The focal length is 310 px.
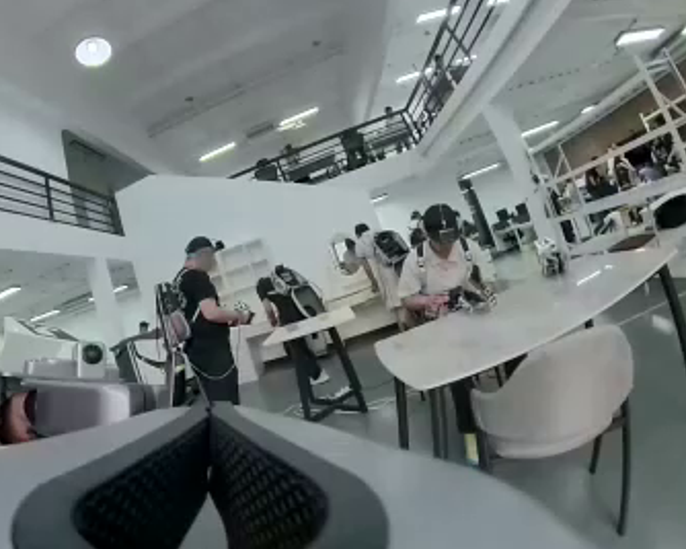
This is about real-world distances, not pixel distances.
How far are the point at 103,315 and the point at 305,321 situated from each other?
115.55 inches

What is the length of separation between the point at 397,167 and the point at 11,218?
6.261 meters

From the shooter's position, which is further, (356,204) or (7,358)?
(356,204)

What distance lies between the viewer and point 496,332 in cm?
109.4

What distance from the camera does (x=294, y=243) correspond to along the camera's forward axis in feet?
14.674

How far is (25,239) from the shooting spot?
7.100ft

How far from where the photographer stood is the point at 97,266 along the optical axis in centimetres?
339.5

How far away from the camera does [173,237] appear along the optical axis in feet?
13.854

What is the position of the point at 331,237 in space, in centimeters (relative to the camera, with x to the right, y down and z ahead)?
(-15.0, -53.0, 458.9)

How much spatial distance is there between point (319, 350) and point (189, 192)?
302.1 centimetres

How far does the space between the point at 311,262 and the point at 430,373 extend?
3.666 m

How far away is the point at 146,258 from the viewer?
4.220 meters

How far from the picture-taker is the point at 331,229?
15.100ft

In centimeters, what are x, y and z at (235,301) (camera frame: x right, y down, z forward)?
(-152.5, 40.5, 432.7)

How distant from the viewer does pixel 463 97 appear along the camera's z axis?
408.8cm

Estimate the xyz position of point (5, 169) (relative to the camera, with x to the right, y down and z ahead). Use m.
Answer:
(-3.905, -1.291, 2.112)

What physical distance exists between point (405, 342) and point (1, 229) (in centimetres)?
372.5

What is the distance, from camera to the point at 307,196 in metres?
4.521

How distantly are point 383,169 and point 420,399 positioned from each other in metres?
4.592
